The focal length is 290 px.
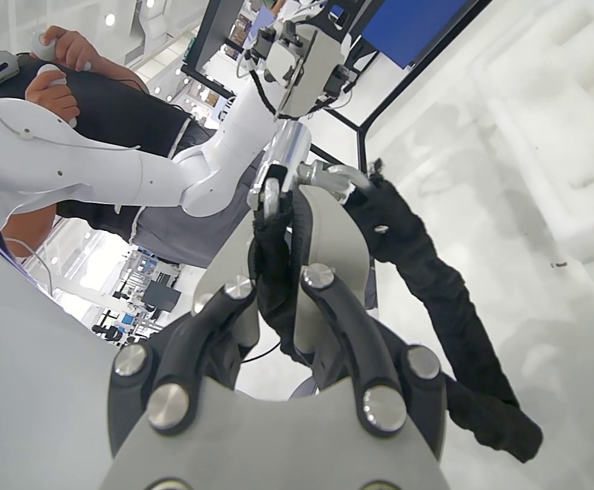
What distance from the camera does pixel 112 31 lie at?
4.462 meters

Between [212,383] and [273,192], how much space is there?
0.220 feet

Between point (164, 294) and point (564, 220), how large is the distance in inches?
159.79

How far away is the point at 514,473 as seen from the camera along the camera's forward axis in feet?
0.726

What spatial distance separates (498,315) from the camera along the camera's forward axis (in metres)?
0.277

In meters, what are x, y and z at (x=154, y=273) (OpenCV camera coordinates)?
(-1.959, 0.405, 3.838)

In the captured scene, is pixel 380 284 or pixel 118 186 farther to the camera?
pixel 380 284

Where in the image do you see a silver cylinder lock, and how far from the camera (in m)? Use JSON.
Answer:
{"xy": [287, 146], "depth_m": 0.124}

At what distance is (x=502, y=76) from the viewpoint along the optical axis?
33.0 centimetres

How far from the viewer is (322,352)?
0.089 metres

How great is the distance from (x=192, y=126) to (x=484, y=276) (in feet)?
2.223

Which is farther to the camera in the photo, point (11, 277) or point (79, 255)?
point (79, 255)

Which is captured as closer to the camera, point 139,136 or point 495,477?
point 495,477

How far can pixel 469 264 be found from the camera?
324 mm

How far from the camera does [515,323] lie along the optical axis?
0.262 metres

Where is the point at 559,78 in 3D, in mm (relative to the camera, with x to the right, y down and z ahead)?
(266, -166, 265)

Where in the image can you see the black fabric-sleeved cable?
(456,314)

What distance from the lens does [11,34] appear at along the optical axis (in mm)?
3063

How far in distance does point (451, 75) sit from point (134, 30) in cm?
656.9
